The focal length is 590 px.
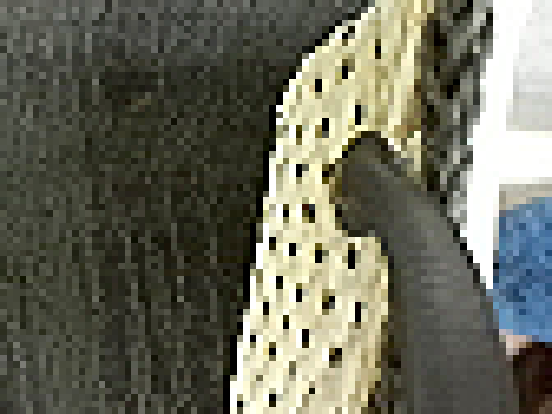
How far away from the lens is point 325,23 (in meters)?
0.32

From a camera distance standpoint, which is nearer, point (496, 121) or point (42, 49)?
point (496, 121)

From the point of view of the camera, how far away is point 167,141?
290 mm

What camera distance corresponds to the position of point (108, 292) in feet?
0.93

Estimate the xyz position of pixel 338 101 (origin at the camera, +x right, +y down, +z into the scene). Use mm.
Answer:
(21, -36, 201)

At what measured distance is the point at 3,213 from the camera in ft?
0.89

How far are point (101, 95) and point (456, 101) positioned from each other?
0.20 meters

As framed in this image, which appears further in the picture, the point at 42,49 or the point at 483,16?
the point at 42,49

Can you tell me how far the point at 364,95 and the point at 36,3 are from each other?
7.21 inches

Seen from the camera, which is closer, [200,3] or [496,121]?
[496,121]

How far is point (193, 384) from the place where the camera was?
29.1 centimetres

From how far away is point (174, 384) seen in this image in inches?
11.38

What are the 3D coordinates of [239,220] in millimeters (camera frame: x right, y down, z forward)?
(-18, 7, 298)

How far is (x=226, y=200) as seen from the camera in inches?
11.67

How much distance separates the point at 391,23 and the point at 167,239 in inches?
6.59

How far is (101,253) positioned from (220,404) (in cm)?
9.4

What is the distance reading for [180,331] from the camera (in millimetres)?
290

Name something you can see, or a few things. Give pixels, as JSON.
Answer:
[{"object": "basket", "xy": [331, 285]}]
